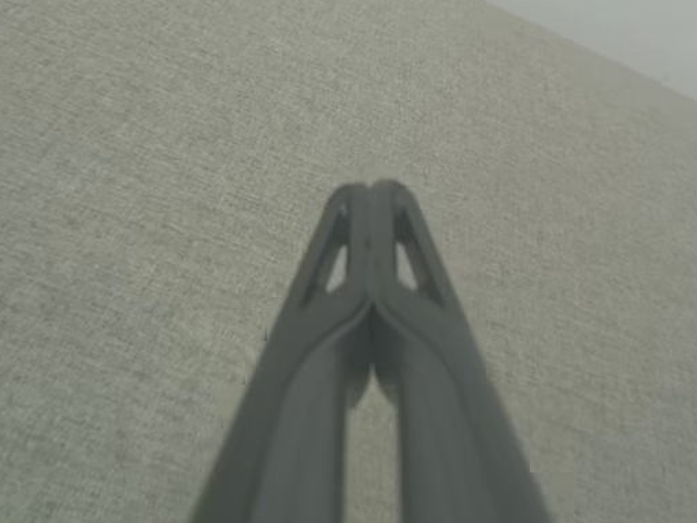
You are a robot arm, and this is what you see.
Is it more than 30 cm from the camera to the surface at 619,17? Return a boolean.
true
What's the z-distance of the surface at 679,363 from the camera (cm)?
26 cm
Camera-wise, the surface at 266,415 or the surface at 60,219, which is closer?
the surface at 266,415
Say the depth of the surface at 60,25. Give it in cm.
26 cm
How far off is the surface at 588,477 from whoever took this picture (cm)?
22 cm
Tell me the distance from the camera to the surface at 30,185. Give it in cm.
21 cm
